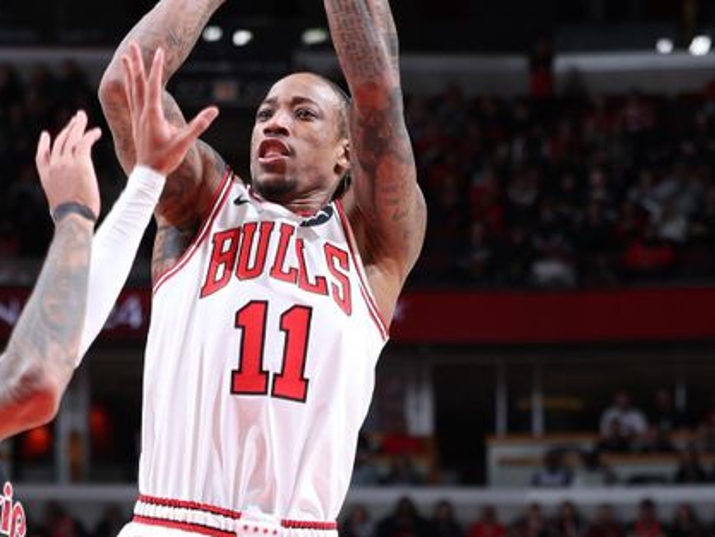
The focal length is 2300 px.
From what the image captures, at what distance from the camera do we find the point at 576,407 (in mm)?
29296

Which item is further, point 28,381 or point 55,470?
point 55,470

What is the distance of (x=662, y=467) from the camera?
26035 millimetres

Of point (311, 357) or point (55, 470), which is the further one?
point (55, 470)

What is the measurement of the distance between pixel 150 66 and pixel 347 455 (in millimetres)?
1228

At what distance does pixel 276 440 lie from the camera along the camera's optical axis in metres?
6.13

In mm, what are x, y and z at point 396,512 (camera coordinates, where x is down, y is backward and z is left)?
(2546, -24040, -414)

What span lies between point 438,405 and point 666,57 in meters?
5.60

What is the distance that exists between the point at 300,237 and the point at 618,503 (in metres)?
19.7

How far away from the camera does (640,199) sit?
2786 centimetres

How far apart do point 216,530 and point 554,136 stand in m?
23.0

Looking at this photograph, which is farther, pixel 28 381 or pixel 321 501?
pixel 321 501

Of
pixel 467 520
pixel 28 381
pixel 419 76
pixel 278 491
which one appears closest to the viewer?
pixel 28 381

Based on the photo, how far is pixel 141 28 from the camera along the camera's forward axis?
6.14 m

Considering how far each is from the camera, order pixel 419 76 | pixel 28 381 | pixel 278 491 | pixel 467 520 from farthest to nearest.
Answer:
pixel 419 76 → pixel 467 520 → pixel 278 491 → pixel 28 381

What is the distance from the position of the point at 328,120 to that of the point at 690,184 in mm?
21838

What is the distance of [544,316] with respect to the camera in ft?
89.5

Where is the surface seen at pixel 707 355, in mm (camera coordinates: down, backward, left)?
(1098, -28993, -4376)

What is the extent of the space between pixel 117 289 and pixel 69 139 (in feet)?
1.22

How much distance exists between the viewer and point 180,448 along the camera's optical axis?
6.15 m

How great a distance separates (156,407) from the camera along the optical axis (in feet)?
20.4

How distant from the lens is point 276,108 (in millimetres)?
6469

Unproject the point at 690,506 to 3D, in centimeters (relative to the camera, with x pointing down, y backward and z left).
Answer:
(257, -2490, -358)
